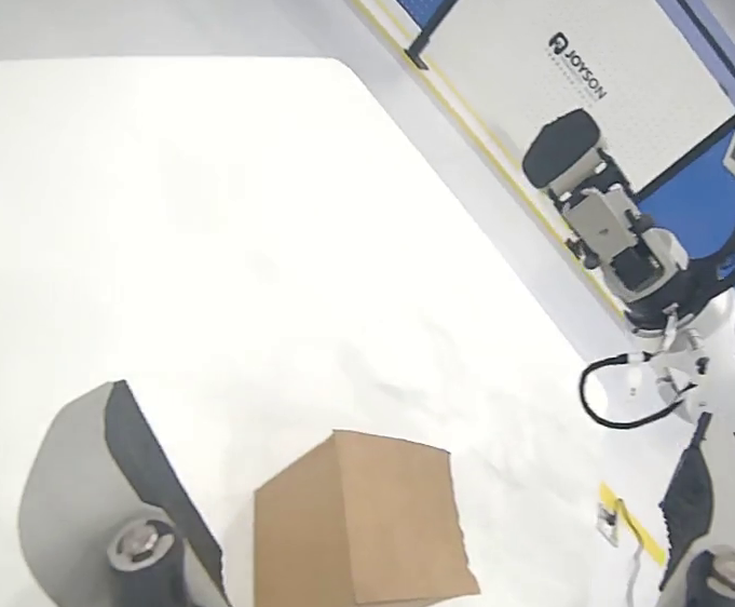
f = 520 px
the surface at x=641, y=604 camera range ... 143.6 cm
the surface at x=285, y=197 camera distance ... 47.4 cm
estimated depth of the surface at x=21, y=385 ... 25.0 cm
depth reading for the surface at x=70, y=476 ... 8.8 cm
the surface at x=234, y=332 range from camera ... 34.9 cm
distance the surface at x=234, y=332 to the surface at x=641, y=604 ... 173.8 cm
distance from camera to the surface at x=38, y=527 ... 8.3 cm
